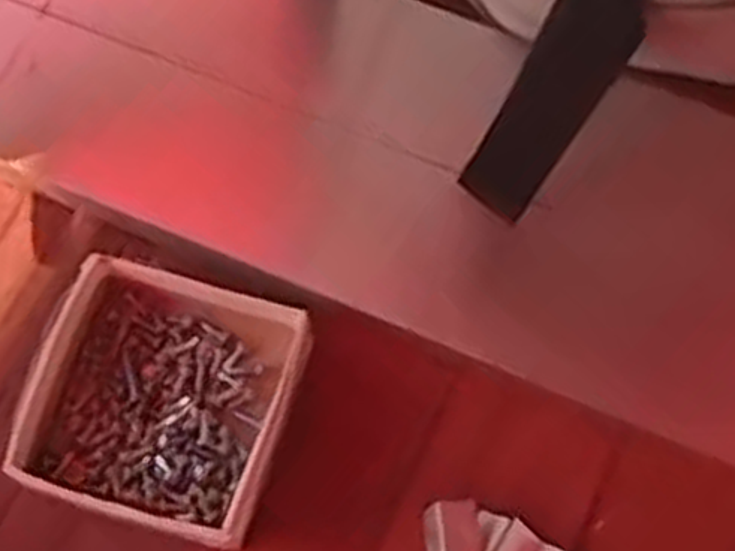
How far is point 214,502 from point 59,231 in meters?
0.14

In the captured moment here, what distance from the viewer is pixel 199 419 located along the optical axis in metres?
0.48

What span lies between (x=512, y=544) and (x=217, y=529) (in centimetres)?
11.9

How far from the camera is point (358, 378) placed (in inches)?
19.67

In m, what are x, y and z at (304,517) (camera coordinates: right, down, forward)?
(-0.026, 0.099, 0.480)

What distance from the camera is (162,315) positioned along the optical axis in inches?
19.81

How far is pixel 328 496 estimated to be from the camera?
483 millimetres

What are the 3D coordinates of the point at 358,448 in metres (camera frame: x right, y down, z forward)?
(-0.004, 0.073, 0.490)

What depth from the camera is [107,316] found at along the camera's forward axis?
50.2 cm

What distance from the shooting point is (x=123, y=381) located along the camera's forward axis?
49.3cm

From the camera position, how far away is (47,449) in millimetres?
484

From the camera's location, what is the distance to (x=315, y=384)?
498 mm

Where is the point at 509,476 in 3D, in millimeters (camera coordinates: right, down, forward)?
(59, 83, 481)

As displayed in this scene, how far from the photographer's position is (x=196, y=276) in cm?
49.5
